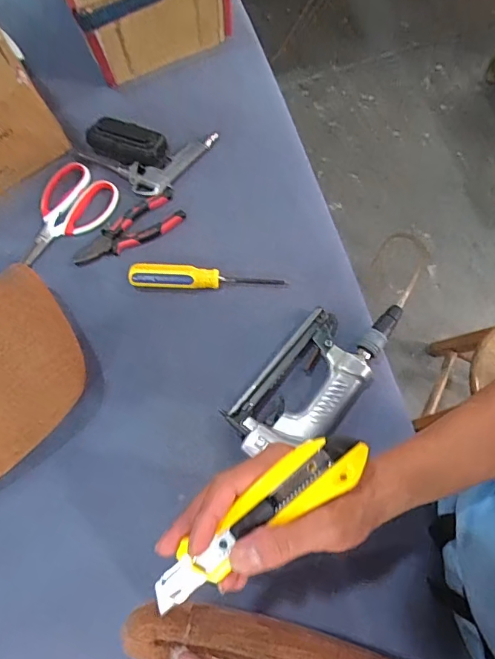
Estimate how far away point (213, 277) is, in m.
0.58
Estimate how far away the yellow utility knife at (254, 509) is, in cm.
29.5
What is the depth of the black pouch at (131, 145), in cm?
65.6
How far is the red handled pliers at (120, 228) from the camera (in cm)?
62.6
